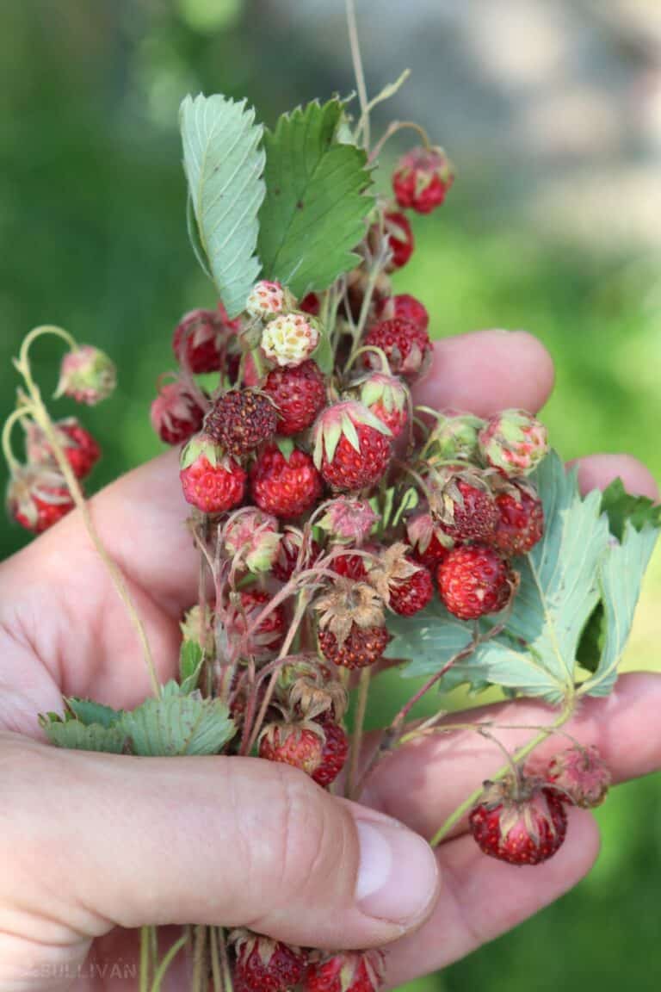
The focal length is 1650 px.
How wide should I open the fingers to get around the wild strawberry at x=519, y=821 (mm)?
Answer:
13 mm
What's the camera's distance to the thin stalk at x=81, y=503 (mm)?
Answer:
272 mm
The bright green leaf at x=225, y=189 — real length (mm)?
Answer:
32 mm
